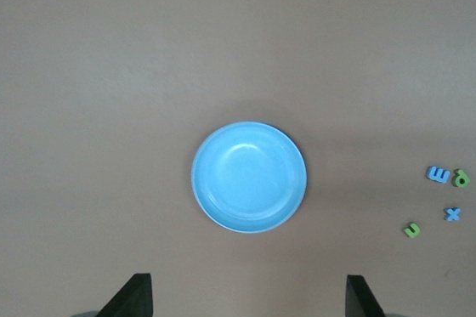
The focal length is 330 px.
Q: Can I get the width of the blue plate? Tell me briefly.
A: Approximately 8 in.
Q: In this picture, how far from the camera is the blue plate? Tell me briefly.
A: Around 23 in.
